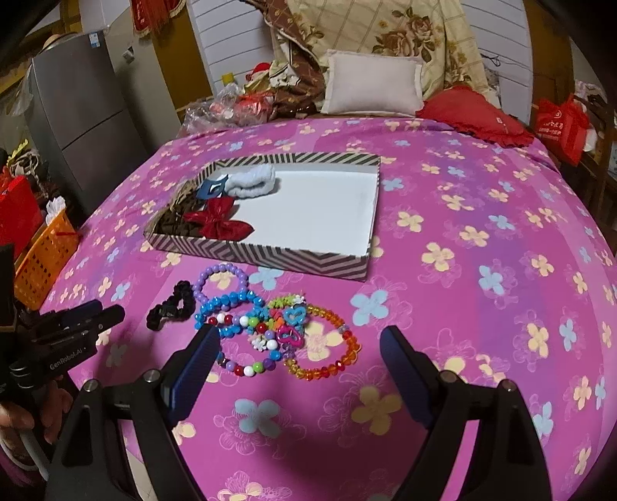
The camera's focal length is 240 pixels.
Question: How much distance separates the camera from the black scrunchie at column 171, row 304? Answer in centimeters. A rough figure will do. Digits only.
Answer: 24

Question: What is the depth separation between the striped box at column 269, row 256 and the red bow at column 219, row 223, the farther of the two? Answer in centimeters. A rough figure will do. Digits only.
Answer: 7

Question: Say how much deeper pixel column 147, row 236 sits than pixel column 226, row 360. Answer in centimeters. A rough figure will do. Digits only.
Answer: 12

